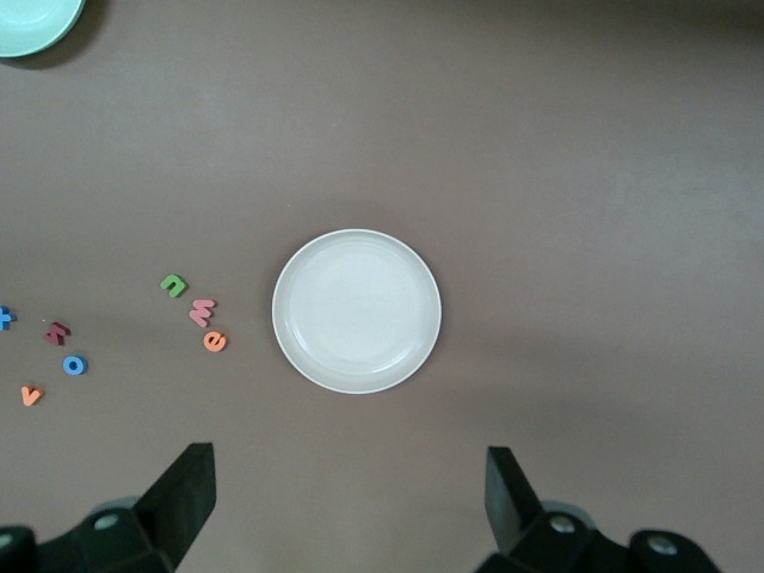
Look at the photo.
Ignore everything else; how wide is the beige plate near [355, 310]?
7.9 inches
